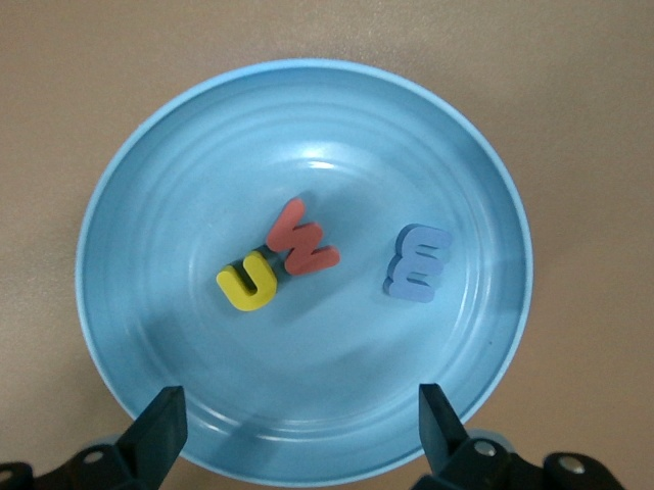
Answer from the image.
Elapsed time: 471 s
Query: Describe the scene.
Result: A round blue plate sits on a tan surface, holding three letter-shaped pieces in red, yellow and blue. The red and yellow pieces are close together, while the blue one lies apart to the right. Two black gripper fingers reach in from the bottom of the view.
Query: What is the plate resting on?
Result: It is resting on a plain tan or brown surface.
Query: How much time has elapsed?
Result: 471 seconds
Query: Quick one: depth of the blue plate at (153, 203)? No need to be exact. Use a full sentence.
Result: Looking through the camera, the blue plate at (153, 203) is about 0.17m away.
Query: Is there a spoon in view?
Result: No, there's no spoon.
